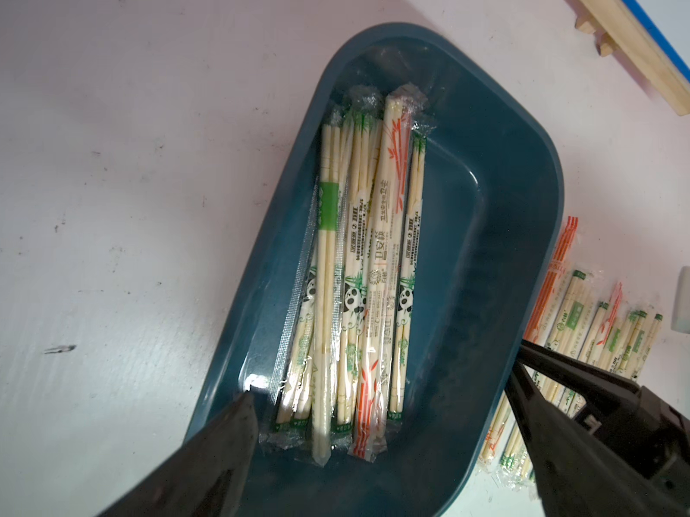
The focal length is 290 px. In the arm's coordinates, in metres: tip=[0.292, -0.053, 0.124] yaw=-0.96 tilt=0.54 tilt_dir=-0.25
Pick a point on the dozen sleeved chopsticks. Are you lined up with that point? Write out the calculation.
Dozen sleeved chopsticks: at (367, 269)
Spot straight below the gripper: (322, 320)
Error right in the picture ≈ 0.033 m
Error up in the picture ≈ 0.027 m
Picture right, in the arm's axes = (cos(yaw), sin(yaw)) = (cos(-0.96), sin(-0.96)) = (0.574, -0.819)
Picture up, in the arm's axes = (-sin(yaw), cos(yaw)) = (0.819, 0.574)
Move = error right × picture right + error up × picture up = 0.033 × (0.574, -0.819) + 0.027 × (0.819, 0.574) = (0.041, -0.012) m
New position = tip + move = (0.292, -0.053) + (0.041, -0.012) = (0.333, -0.065) m
Length of the move = √(0.041² + (-0.012)²) = 0.043 m
Lined up (within 0.02 m)? 0.043 ≥ 0.02, so no
